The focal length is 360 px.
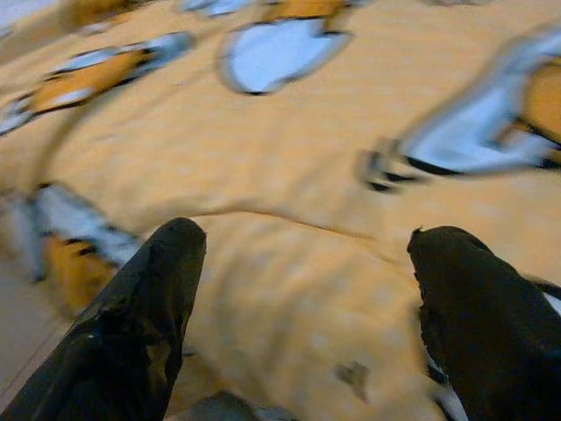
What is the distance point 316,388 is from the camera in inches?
10.15

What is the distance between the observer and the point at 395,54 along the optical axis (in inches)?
12.49

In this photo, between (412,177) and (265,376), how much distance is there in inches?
7.26

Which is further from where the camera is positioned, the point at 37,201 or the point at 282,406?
the point at 37,201

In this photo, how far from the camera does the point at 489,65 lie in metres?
0.277

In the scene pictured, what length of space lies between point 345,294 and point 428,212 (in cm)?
7.5

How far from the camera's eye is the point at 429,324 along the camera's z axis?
0.303ft

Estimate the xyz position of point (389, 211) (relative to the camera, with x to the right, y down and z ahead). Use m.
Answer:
(0.073, 0.003, 0.236)

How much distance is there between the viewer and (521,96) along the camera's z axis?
251 millimetres

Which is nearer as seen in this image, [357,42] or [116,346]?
[116,346]

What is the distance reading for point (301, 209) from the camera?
25.7 centimetres

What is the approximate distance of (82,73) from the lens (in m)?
0.431

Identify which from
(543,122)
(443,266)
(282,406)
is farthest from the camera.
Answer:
(282,406)

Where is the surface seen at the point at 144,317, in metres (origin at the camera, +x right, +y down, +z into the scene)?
(-0.025, 0.020, 0.066)

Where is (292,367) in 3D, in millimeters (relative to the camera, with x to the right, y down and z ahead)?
(9, 119, 262)

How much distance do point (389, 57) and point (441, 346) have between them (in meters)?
0.294

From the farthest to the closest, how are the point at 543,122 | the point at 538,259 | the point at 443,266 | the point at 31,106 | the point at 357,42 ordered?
the point at 31,106, the point at 357,42, the point at 543,122, the point at 538,259, the point at 443,266

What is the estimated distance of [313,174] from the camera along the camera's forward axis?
26.5 cm

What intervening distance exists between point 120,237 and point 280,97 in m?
0.190

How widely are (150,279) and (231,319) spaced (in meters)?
0.203

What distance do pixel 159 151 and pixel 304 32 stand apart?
20.4 centimetres

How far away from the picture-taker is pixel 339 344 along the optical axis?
23.6 cm
